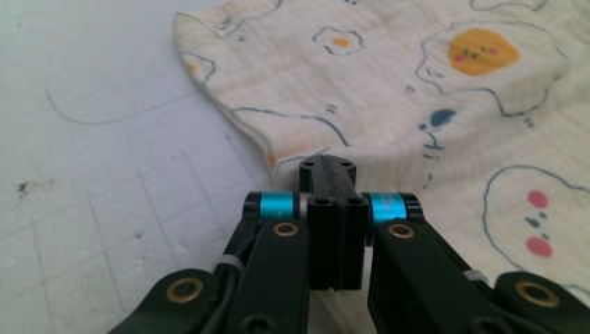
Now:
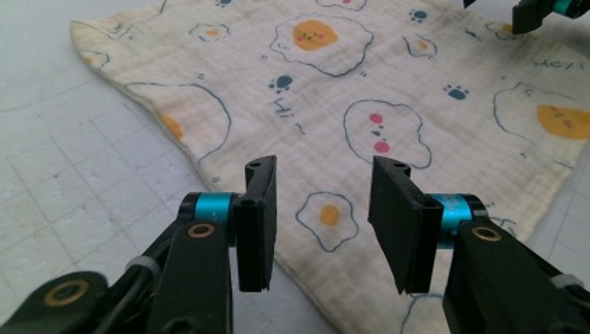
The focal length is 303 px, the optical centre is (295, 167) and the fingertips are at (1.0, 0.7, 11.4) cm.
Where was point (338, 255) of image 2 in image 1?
out of view
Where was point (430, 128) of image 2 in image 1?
out of view
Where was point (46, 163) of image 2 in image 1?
[130, 213]
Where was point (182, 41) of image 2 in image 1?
[305, 51]
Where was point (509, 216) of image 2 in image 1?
out of view
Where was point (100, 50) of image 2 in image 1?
[204, 54]
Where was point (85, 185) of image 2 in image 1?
[171, 259]
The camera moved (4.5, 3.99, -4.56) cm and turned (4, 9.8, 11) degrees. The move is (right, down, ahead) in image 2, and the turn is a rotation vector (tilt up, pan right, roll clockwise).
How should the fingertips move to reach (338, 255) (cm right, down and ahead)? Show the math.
In image 1: out of view, so can't triangulate
Depth by eye ≈ 13.0 cm
Right of the camera = (x - centre x) × depth / focal length = (338 - 295) × 13.0 / 303 = 1.8 cm
Down from the camera = (y - centre y) × depth / focal length = (255 - 167) × 13.0 / 303 = 3.8 cm
From the fingertips = (right, down, depth) - fingertips = (1.8, 3.8, 13.0) - (1.0, 0.7, 11.4) = (0.8, 3.1, 1.6) cm
Between the fingers? no
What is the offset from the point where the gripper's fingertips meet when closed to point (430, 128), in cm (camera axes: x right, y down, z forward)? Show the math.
In image 1: out of view, so can't triangulate
Depth by eye ≈ 18.3 cm
Right of the camera = (x - centre x) × depth / focal length = (430 - 295) × 18.3 / 303 = 8.2 cm
Down from the camera = (y - centre y) × depth / focal length = (128 - 167) × 18.3 / 303 = -2.4 cm
From the fingertips = (right, down, depth) - fingertips = (8.2, -2.4, 18.3) - (1.0, 0.7, 11.4) = (7.2, -3.1, 6.9) cm
Between the fingers? no
